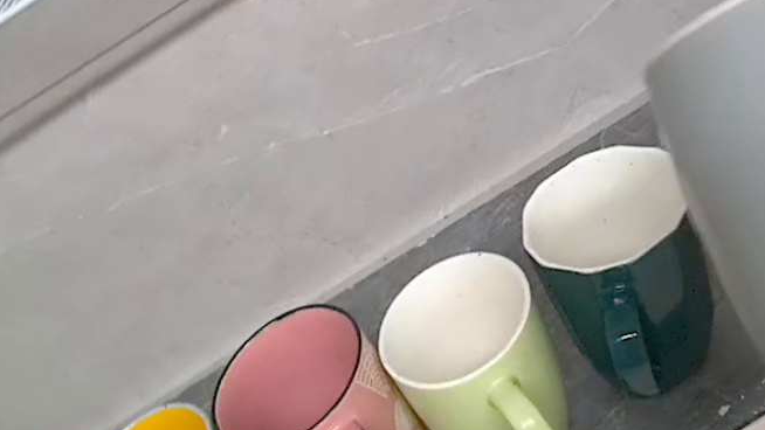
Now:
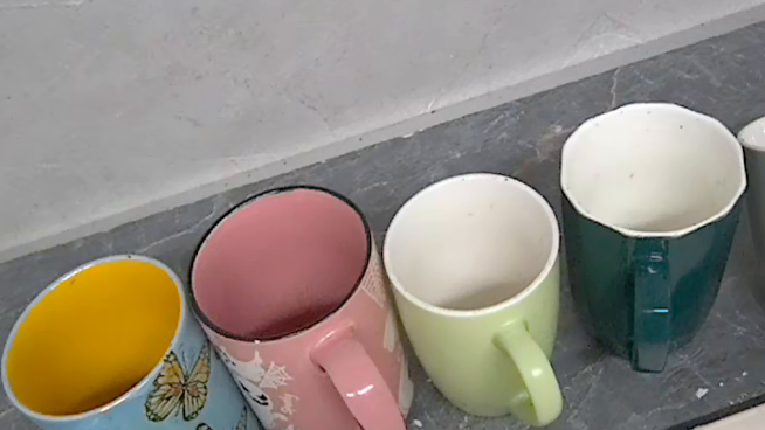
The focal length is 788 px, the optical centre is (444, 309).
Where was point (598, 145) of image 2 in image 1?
[557, 201]
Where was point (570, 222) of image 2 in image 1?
[544, 277]
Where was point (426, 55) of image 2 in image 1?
[424, 169]
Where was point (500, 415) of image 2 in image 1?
out of view
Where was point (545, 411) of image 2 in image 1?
out of view
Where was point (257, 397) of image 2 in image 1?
out of view
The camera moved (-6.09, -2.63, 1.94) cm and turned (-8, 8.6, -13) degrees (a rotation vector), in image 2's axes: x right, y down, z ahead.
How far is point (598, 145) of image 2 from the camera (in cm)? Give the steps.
Same point in image 1: (557, 201)
Lens distortion: small, but non-square pixels can throw off triangulation
Depth ≈ 38.6 cm
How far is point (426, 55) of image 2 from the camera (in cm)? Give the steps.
Same point in image 1: (424, 169)
Lens distortion: small, but non-square pixels can throw off triangulation
Depth ≈ 59.0 cm
